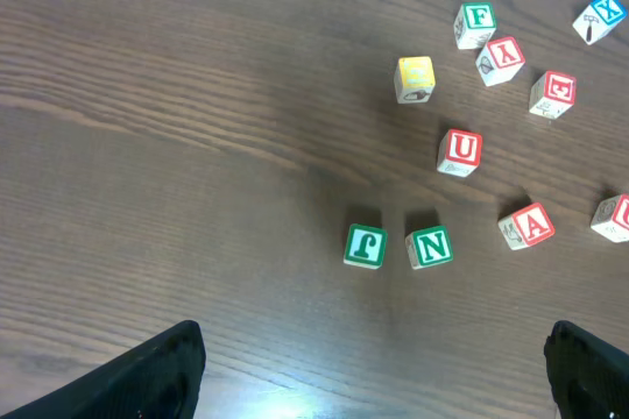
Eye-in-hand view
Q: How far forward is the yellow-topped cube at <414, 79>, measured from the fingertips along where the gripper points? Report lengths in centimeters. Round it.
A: ~29 cm
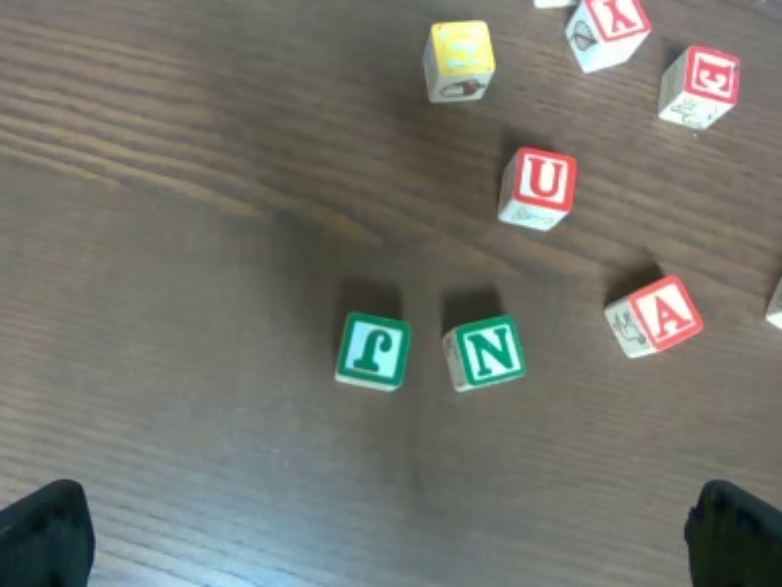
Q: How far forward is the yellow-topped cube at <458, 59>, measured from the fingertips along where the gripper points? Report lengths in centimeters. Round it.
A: ~29 cm
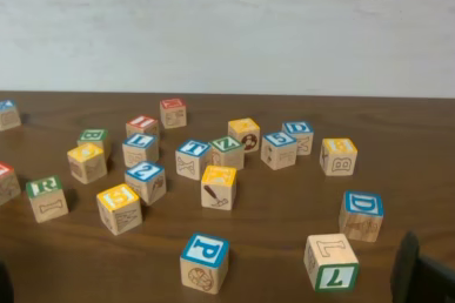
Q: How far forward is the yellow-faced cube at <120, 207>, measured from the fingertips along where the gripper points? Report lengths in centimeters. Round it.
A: ~22 cm
